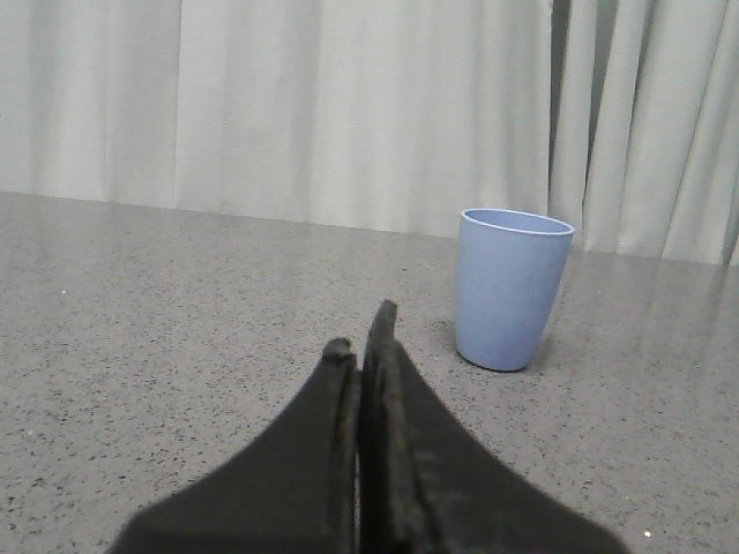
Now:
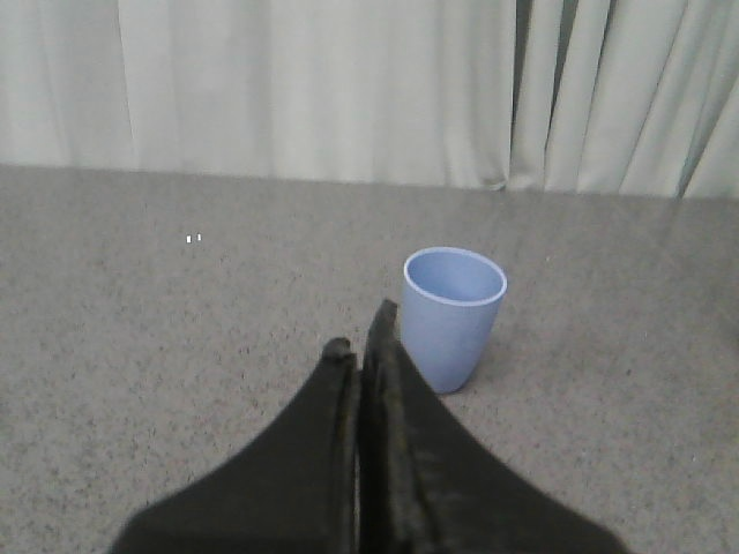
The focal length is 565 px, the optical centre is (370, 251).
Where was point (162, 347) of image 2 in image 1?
[190, 316]
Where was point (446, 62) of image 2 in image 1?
[483, 113]
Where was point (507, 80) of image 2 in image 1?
[543, 131]
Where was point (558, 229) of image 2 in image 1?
[605, 273]
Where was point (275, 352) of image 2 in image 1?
[313, 328]
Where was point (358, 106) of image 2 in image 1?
[397, 153]
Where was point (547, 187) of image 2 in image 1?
[587, 248]
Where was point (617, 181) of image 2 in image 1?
[658, 245]
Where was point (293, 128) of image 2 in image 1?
[332, 173]
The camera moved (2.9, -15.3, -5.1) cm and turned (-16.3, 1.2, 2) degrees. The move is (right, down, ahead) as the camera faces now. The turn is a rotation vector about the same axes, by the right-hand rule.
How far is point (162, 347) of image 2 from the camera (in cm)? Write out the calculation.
In image 1: (190, 316)
Lens distortion: small
Without the rotation = (190, 316) rotated by (16.3, -1.2, -2) degrees = (175, 161)
Shift in y = 161 - 347 = -186 px
Pixels from centre = 161 - 251 = -90 px
Depth = (focal length * move down - pixels from centre * move ahead) / shift = (565 * (-15.3) - (-90) * (-5.1)) / (-186) = (-8644.5 - 459) / (-186) = -9103.5 / (-186) = 48.9 cm
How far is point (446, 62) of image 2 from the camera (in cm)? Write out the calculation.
In image 1: (483, 113)
Lens distortion: small
Without the rotation = (483, 113) rotated by (16.3, -1.2, -2) degrees = (475, -79)
Shift in y = -79 - 62 = -141 px
Pixels from centre = -79 - 251 = -330 px
Depth = (focal length * move down - pixels from centre * move ahead) / shift = (565 * (-15.3) - (-330) * (-5.1)) / (-141) = (-8644.5 - 1683) / (-141) = -10327.5 / (-141) = 73.2 cm
